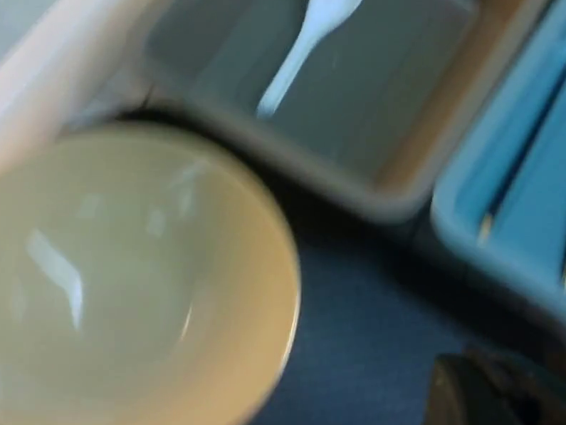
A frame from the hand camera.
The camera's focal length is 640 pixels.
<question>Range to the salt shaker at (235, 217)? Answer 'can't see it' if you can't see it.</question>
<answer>can't see it</answer>
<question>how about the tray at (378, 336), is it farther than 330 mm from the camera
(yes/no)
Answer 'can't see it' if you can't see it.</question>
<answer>yes</answer>
